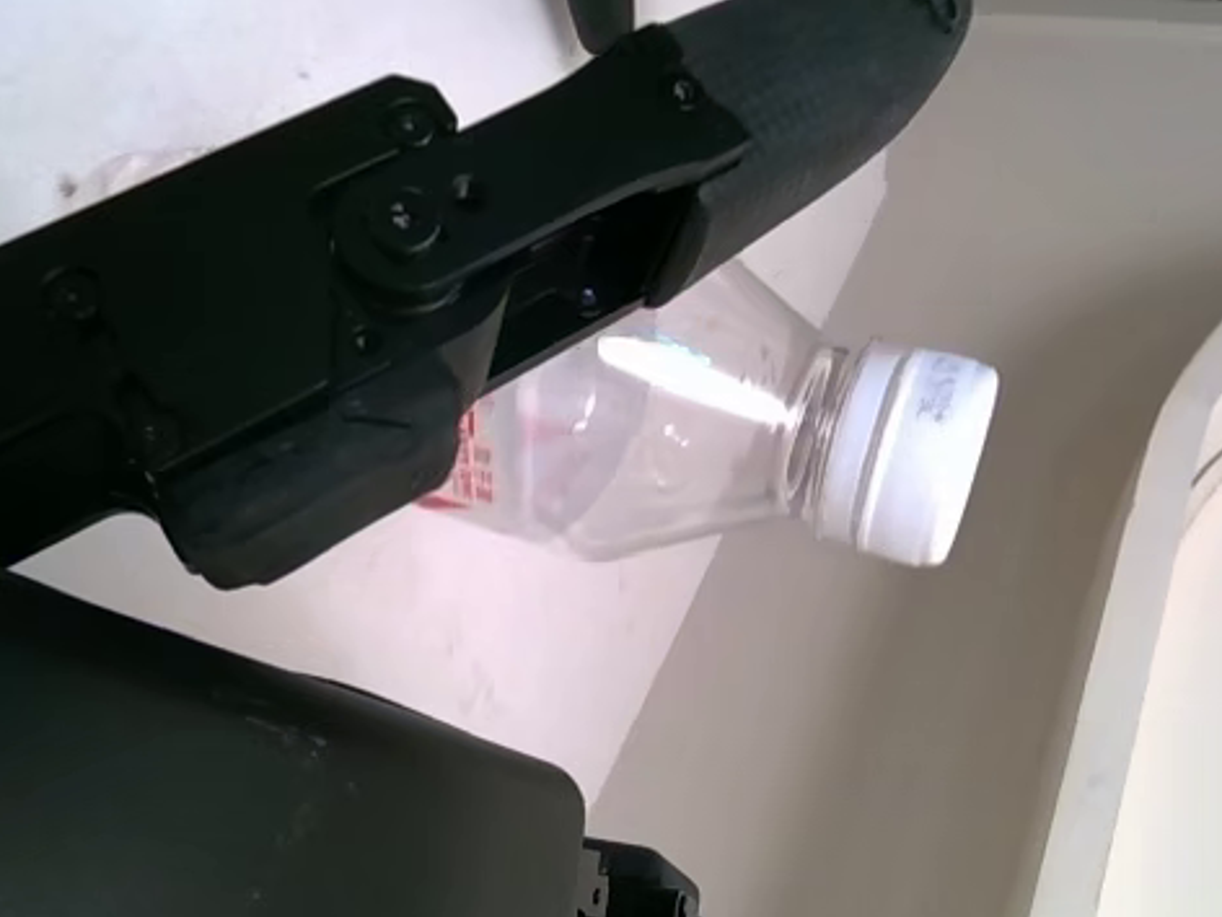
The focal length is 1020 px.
Query: Depth of the bottle from the viewer?
Result: 6.0 inches.
Query: The white cap — depth?
Result: 5.6 inches.
Query: Before I do anything, I need to know how wide the white cap is.
Result: 0.8 inches.
Query: How long is the white cap from one end to the other?
Result: 1.2 inches.
